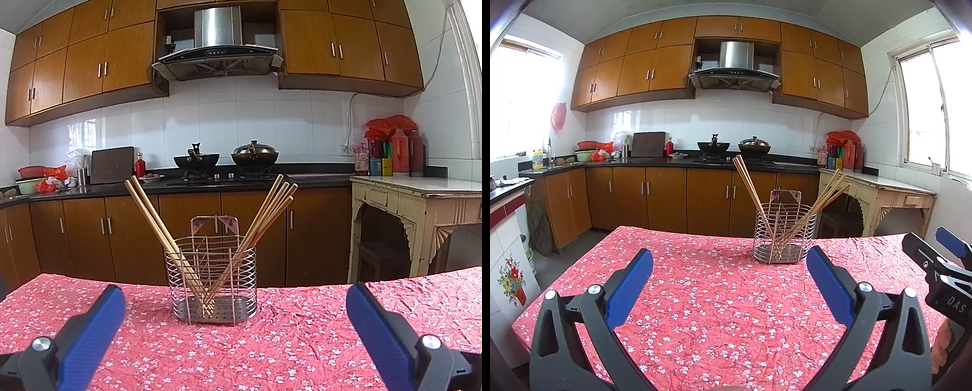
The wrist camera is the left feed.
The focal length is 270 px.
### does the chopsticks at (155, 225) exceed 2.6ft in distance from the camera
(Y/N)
N.

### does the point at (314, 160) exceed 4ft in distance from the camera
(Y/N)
Y.

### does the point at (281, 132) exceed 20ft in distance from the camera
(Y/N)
N.

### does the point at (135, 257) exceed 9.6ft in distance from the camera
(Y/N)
N.

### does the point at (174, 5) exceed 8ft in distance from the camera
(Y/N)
N.

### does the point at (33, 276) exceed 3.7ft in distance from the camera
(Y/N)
Y.

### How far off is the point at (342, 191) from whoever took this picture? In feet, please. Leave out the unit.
4.8

